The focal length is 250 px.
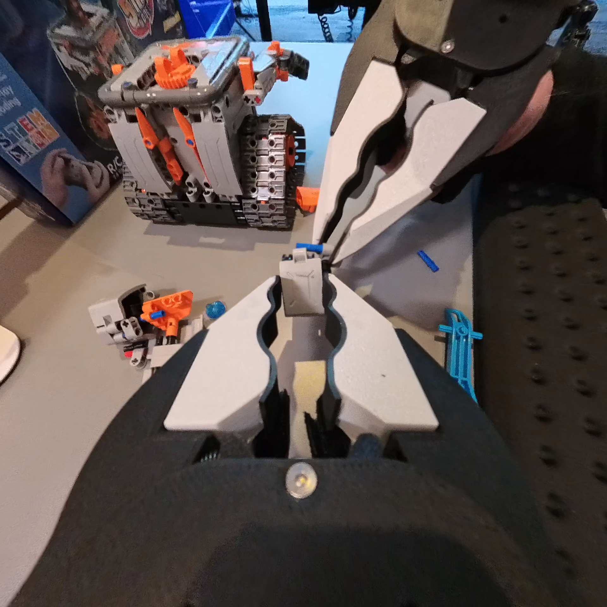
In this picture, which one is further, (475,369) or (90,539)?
(475,369)

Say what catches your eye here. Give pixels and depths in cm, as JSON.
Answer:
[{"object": "kit box", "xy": [33, 131], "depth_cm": 22.6}]

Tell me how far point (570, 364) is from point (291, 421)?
0.18m

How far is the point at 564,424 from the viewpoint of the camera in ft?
0.46

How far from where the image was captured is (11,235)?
279 mm

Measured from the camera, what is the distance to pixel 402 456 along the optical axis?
57 millimetres

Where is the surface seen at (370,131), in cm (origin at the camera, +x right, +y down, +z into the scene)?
(3.6, -9.3, 13.7)

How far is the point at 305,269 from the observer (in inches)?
5.73

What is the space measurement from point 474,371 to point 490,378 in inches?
0.55

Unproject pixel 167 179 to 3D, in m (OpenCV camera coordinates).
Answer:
(-0.122, -0.110, 0.227)

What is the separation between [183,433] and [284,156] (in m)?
0.21

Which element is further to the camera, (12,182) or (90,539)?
(12,182)

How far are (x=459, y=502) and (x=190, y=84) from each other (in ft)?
0.78

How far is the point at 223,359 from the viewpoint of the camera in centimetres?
8.1

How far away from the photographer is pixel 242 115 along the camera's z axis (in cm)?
20.0

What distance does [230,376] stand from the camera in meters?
0.07

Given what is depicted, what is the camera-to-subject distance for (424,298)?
0.21m

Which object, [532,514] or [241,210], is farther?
[241,210]
